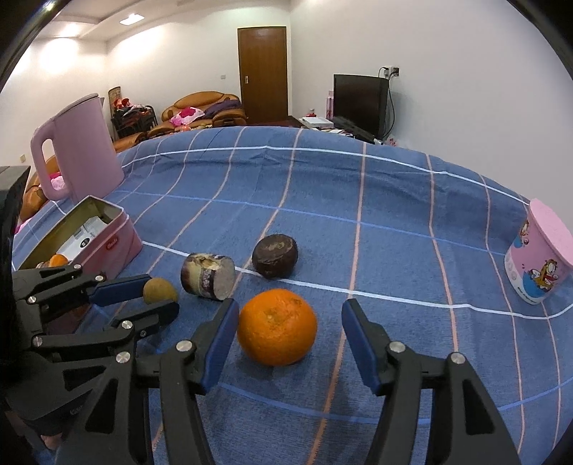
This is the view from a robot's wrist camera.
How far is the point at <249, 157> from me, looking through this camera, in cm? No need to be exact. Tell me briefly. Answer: From the lens, the point at <249, 157> is about 27 centimeters away.
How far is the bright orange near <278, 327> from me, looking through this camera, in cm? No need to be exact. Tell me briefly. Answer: From the lens, the bright orange near <278, 327> is about 11 centimeters away.
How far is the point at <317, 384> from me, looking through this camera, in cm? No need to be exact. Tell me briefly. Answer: From the lens, the point at <317, 384> is about 11 centimeters away.
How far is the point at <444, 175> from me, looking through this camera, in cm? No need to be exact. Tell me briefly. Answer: From the lens, the point at <444, 175> is about 21 centimeters away.
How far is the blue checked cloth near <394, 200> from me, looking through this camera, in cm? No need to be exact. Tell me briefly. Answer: From the lens, the blue checked cloth near <394, 200> is about 23 centimeters away.
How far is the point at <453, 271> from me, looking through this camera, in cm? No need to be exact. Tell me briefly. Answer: From the lens, the point at <453, 271> is about 17 centimeters away.
